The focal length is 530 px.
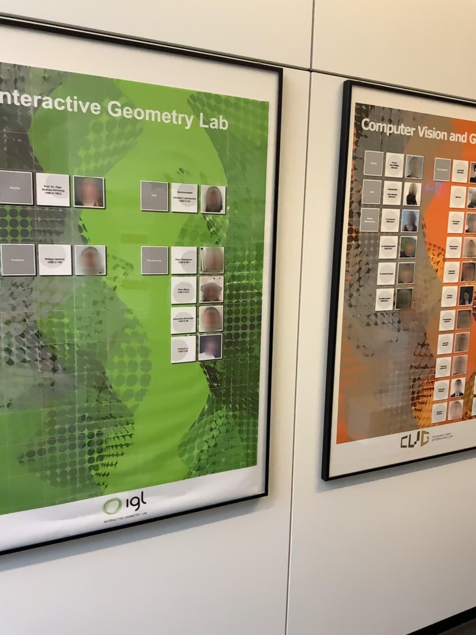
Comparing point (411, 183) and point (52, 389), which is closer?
point (52, 389)

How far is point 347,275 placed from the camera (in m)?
1.72

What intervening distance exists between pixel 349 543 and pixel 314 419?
1.75ft

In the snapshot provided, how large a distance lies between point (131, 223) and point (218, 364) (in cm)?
48

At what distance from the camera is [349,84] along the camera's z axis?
64.3 inches

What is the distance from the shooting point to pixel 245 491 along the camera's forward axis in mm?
1674

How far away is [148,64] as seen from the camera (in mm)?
1343

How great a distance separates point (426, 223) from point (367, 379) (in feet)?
1.90

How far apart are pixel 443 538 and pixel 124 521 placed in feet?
4.57

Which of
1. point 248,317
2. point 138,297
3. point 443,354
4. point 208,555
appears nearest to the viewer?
point 138,297

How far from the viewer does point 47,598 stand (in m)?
1.46

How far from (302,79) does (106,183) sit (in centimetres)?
67

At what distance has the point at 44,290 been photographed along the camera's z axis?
4.31 ft

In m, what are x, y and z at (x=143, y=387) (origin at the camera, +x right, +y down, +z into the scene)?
(-0.26, 0.21, 1.47)

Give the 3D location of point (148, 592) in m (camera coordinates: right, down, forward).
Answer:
(-0.27, 0.85, 1.60)

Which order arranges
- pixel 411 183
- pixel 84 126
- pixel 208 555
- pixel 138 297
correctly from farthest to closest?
pixel 411 183
pixel 208 555
pixel 138 297
pixel 84 126

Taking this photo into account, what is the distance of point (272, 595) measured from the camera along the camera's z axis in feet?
5.92

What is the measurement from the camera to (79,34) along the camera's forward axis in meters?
1.27

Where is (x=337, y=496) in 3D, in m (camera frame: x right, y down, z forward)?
(0.35, 0.66, 1.87)

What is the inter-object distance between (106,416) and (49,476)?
0.21 meters

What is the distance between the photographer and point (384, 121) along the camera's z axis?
66.7 inches

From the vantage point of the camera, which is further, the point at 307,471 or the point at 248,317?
the point at 307,471

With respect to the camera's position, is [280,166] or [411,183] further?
[411,183]
